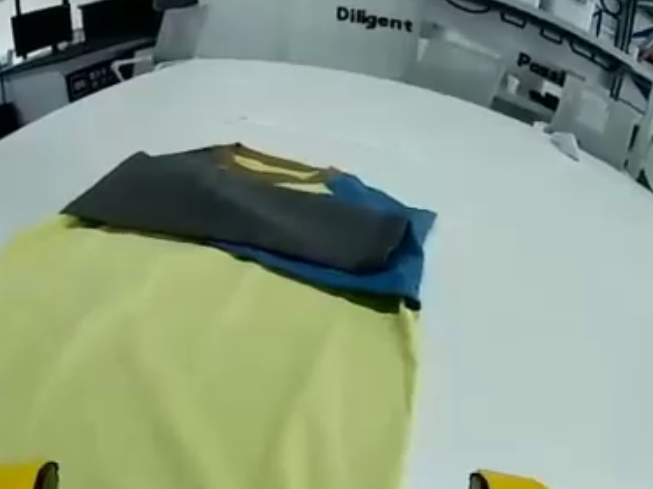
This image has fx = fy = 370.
The scene depth at the spot at pixel column 166, row 335 is 20.9 cm.
The distance between the lens and the spot at pixel column 472, row 278 is 30.5 cm.
The spot at pixel column 159, row 72 appears at a camera distance of 89.0 cm.
The spot at pixel column 386, row 190 has a depth from the camera of 40.5 cm.
In this photo, of the spot at pixel column 484, row 285 and the spot at pixel column 409, row 417, the one closer to the camera is the spot at pixel column 409, row 417.
